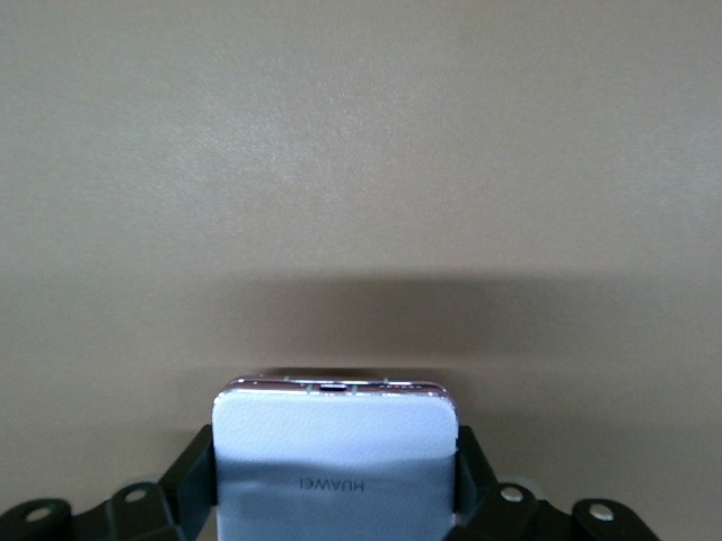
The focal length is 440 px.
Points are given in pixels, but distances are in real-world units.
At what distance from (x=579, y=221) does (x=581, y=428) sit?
0.080m

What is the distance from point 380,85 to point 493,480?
0.433 ft

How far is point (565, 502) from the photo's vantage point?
0.170m

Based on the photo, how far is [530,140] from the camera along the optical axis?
0.157 metres

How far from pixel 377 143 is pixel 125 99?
0.091 metres

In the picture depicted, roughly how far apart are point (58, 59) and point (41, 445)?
0.143 meters

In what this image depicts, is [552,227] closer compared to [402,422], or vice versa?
[402,422]

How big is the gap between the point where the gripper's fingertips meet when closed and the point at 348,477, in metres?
0.036

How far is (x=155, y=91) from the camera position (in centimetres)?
15.4

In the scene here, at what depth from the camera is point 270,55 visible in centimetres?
15.3

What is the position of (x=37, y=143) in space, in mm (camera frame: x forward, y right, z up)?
(155, -117, 47)

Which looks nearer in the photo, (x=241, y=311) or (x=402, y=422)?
(x=402, y=422)

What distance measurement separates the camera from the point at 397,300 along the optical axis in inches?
6.38

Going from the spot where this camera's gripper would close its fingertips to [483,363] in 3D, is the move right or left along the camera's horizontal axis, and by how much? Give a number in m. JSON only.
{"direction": "right", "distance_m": 0.055}

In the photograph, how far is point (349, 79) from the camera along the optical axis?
0.154 m

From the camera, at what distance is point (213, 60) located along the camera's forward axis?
15.3cm

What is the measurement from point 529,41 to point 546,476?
0.535 ft

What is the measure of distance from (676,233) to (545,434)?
90 mm

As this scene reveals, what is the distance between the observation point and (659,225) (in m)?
0.161

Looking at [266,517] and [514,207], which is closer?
[266,517]

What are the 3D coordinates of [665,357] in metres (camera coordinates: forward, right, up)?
(0.166, 0.115, -0.032)

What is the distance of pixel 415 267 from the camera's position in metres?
0.161

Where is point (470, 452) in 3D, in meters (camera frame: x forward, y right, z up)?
(0.131, 0.032, -0.054)

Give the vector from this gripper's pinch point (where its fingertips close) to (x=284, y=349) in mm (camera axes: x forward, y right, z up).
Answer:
(-1, -19, 34)
